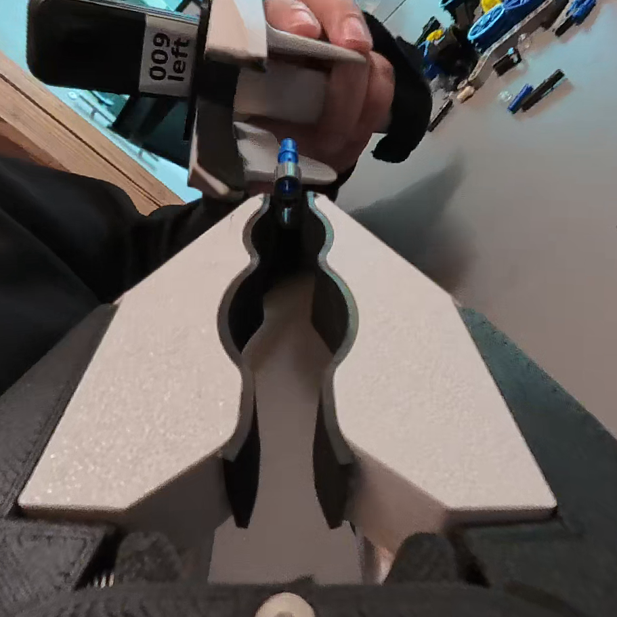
When pixel column 97, row 261 and pixel column 246, row 540 are compared by camera distance, the farther is pixel column 97, row 261.
By my estimate, pixel column 496, row 370 is 3.3 inches from the camera.
The camera's distance to pixel column 413, row 26 is greater than its distance to pixel column 597, row 247 by 15.4 inches.
The distance from the camera to pixel column 546, row 39 minus the distance to pixel column 600, row 504 comes out to 9.4 inches.
The Euclidean distance from pixel column 600, row 504 to pixel column 413, row 26 measures 24.2 inches.
